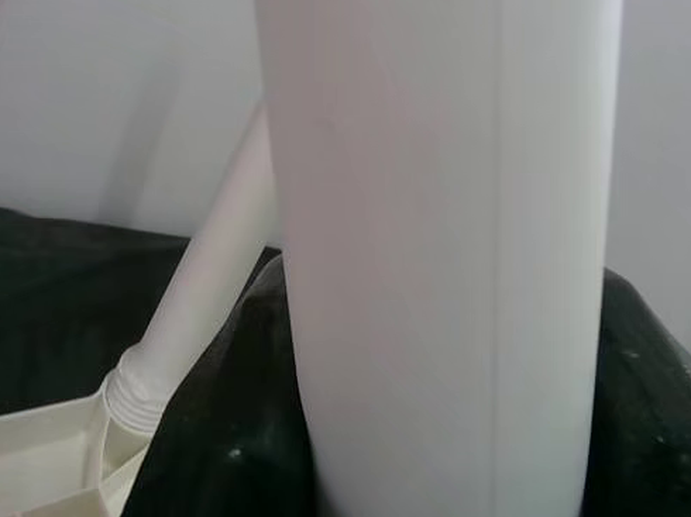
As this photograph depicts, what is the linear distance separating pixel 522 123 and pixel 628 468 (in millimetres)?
35

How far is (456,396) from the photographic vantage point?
0.05 meters

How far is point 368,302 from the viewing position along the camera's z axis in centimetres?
5.3

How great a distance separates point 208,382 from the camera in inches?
2.43

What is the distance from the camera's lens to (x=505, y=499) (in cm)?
5.6

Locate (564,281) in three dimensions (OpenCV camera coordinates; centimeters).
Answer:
(2.1, 0.2, 5.3)

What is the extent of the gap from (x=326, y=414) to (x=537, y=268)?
0.03 metres

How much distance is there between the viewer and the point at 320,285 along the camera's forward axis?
0.184 ft

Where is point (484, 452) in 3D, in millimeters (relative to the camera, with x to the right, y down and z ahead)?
(13, 19, 54)

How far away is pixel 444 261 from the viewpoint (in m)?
0.05

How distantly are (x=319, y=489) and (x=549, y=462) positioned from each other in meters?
0.02

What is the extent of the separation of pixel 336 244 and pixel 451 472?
0.03 m

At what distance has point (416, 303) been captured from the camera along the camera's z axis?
0.170 ft

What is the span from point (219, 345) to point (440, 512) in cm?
3.1

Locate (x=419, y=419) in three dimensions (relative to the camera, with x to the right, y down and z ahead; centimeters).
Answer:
(0.7, 1.5, 5.4)

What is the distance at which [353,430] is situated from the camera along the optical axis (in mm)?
57

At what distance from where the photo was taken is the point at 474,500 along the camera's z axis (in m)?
0.06
